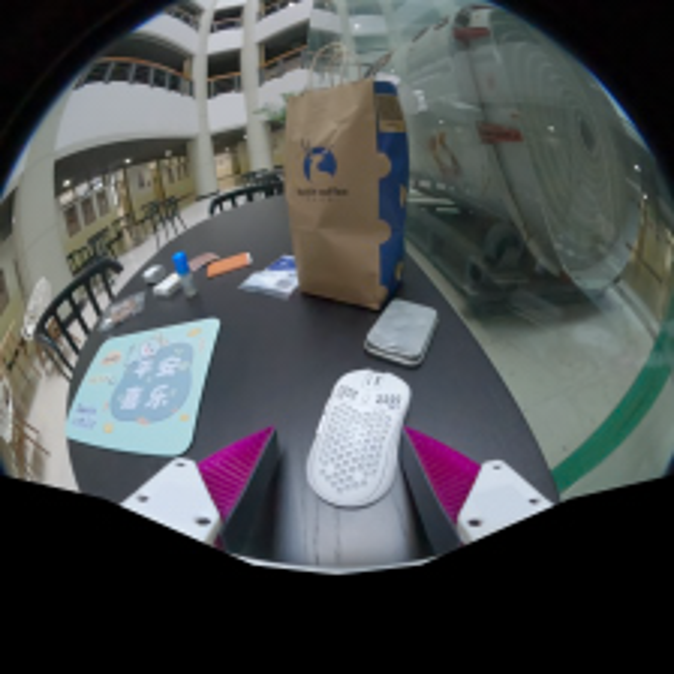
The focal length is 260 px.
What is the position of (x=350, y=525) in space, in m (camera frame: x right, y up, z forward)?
(0.009, -0.132, 0.148)

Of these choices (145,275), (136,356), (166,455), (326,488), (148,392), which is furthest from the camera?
(145,275)

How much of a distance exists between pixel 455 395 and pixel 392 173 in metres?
0.236

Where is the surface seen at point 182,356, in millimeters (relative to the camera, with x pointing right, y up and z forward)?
(-200, -26, 296)

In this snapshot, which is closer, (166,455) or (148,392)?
(166,455)

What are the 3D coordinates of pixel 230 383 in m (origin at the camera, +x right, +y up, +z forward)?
(-0.113, -0.050, 0.260)

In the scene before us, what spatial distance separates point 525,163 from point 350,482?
50.95 inches

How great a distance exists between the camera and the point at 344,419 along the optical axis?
7.56 inches

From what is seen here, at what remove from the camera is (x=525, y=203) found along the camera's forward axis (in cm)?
89.9

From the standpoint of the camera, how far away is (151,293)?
0.458 m

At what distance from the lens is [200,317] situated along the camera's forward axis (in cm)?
36.3

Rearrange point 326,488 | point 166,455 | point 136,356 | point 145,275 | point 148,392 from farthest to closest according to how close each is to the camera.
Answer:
point 145,275 → point 136,356 → point 148,392 → point 166,455 → point 326,488

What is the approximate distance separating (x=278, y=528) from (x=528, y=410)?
136.0 centimetres

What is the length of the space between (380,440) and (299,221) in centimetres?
26.2

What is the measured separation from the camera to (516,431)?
0.186m

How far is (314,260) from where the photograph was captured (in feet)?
1.092

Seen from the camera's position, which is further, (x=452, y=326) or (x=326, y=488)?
(x=452, y=326)

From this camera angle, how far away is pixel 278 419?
0.224 m

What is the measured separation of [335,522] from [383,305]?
269 millimetres

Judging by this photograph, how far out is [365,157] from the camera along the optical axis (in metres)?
0.223

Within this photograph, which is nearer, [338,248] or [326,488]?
[326,488]

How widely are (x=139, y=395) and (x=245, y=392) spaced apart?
14.7 cm

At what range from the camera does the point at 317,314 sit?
1.131 ft
